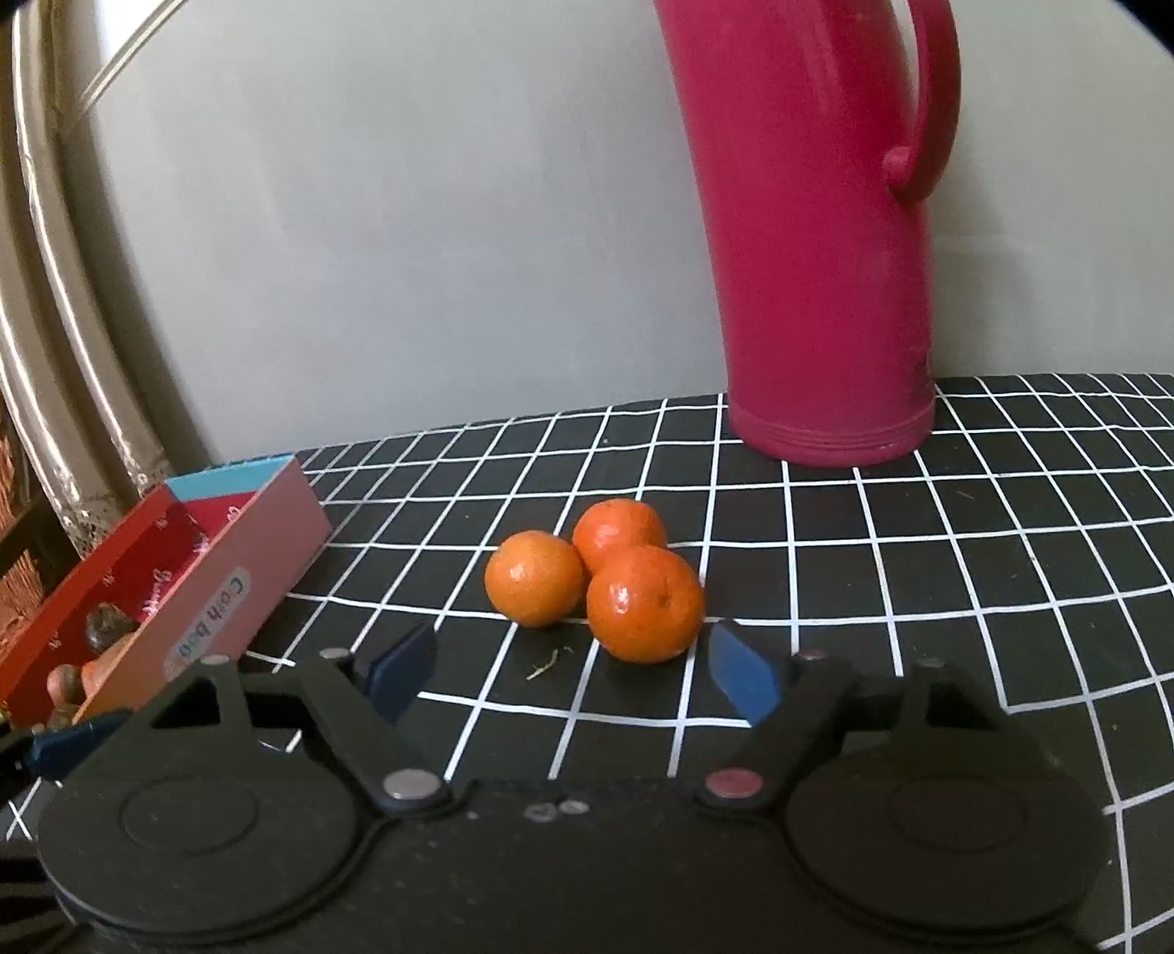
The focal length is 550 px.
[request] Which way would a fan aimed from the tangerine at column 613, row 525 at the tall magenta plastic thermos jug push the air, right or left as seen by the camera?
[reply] Right
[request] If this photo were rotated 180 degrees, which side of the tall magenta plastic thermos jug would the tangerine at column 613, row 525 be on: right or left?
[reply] Right
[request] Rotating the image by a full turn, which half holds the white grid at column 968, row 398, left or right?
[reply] Right
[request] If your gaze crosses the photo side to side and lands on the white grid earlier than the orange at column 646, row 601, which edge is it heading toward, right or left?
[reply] Left
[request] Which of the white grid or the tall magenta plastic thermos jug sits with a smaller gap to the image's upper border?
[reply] The tall magenta plastic thermos jug
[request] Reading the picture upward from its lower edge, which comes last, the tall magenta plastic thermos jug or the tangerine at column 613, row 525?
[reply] The tall magenta plastic thermos jug
